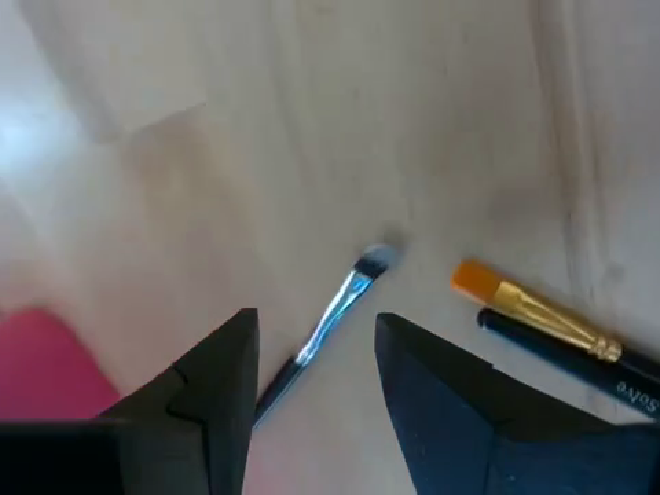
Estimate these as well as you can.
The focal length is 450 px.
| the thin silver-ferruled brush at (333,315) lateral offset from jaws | right by 0.007 m |
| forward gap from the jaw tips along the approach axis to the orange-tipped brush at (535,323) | 0.008 m |
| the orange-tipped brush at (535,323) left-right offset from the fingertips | right by 0.058 m |
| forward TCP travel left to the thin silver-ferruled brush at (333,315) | 0.025 m |
